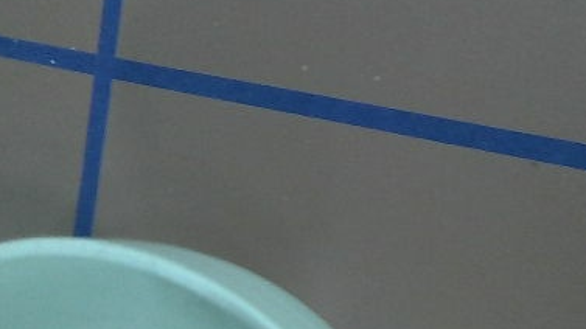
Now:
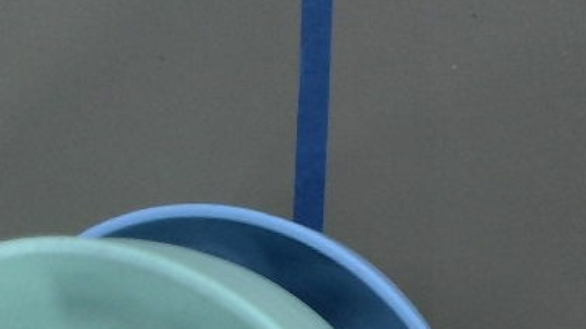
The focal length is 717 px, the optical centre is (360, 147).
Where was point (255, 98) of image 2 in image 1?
[52, 186]
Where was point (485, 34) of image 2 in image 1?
[192, 172]
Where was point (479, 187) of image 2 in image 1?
hidden
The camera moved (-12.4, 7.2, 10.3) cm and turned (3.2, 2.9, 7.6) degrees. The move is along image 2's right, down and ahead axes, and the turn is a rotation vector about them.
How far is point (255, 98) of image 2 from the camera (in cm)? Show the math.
In image 1: (52, 186)
Lens distortion: small
With the camera's turn undone = (52, 186) rotated by (-3.2, -2.9, -7.6) degrees = (17, 272)
Disparity in x = 17 − 255 = -238 px
Pixels from centre = 17 − 360 = -343 px
Depth = (focal length × move right − pixels from centre × move ahead) / disparity = (717 × (-12.4) − (-343) × 10.3) / (-238) = (-8890.8 − (-3532.9)) / (-238) = -5357.9 / (-238) = 22.5 cm
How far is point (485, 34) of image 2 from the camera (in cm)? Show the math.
In image 1: (192, 172)
Lens distortion: small
With the camera's turn undone = (192, 172) rotated by (-3.2, -2.9, -7.6) degrees = (160, 238)
Disparity in x = 160 − 485 = -325 px
Pixels from centre = 160 − 360 = -200 px
Depth = (focal length × move right − pixels from centre × move ahead) / disparity = (717 × (-12.4) − (-200) × 10.3) / (-325) = (-8890.8 − (-2060)) / (-325) = -6830.8 / (-325) = 21.0 cm
